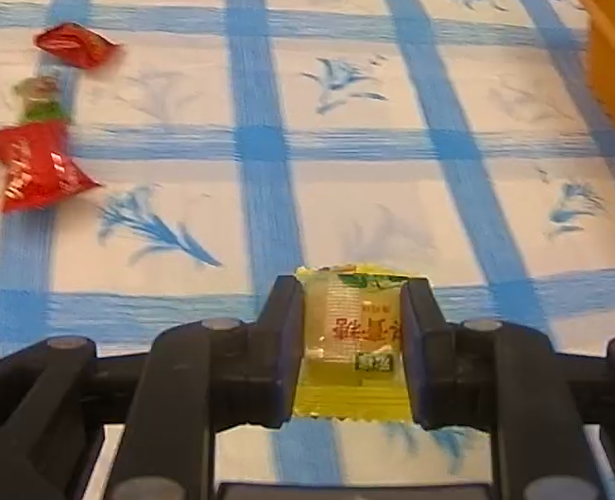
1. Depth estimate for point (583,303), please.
Around 0.350 m
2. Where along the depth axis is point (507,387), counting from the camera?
Around 0.086 m
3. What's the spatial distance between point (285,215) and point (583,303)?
Around 0.162 m
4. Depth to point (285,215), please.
Around 0.360 m
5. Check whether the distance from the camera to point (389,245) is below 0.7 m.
Yes
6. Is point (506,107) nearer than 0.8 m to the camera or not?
Yes
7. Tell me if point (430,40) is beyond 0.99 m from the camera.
No
